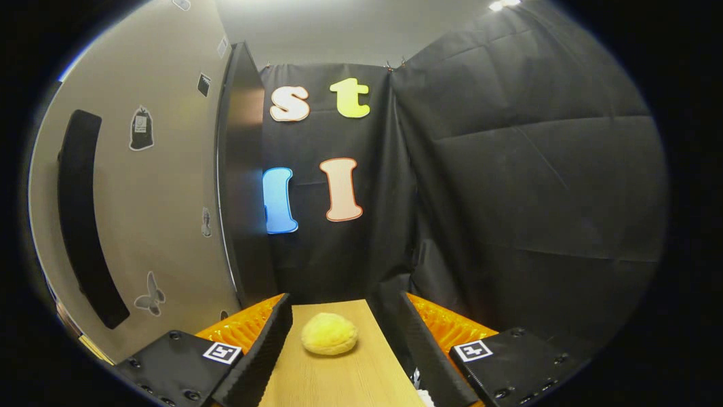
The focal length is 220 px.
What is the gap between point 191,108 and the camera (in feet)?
0.661

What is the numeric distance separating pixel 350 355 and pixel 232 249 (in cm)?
44.6

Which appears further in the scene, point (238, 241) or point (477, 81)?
point (477, 81)

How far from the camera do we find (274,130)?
869mm

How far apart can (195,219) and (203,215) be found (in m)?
0.022

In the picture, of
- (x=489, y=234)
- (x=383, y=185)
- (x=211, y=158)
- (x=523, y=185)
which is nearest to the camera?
(x=211, y=158)

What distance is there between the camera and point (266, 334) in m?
0.077

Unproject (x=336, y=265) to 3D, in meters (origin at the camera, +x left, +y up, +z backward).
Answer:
(0.109, -0.320, -0.935)

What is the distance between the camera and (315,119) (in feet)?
3.051

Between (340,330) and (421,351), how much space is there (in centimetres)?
49.2

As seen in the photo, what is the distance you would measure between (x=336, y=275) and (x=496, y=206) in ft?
2.418

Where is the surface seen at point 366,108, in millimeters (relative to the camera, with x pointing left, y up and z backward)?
(-34, 547, -1003)

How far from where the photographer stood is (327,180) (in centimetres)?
93.2

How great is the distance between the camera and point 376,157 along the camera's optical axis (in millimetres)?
1015

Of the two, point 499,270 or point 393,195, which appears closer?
point 499,270

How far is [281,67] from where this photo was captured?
0.908 m

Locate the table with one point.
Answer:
(335, 391)

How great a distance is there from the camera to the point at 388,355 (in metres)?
0.442
